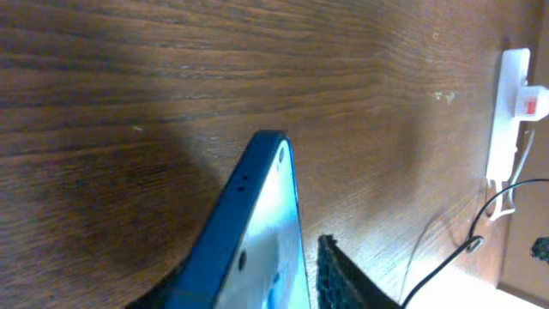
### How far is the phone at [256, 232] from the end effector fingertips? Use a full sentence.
Distance from the claw tips to the phone at [256, 232] is estimated at 3.0 cm.

